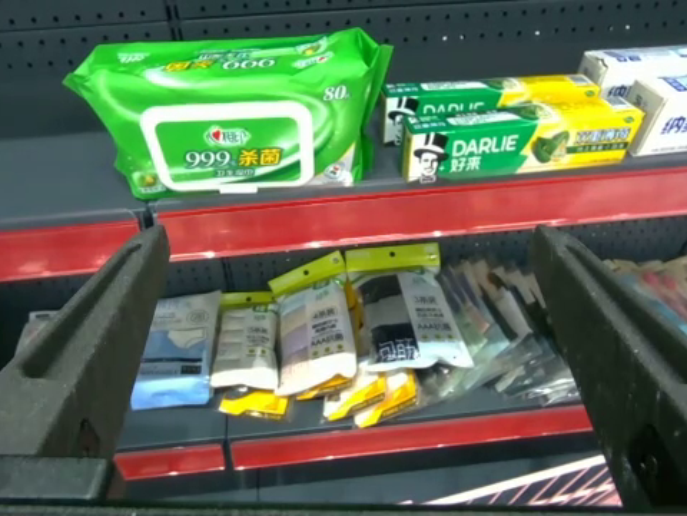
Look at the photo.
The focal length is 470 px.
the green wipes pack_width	4.3 inches
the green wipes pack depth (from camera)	12.3 inches
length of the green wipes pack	7.4 inches
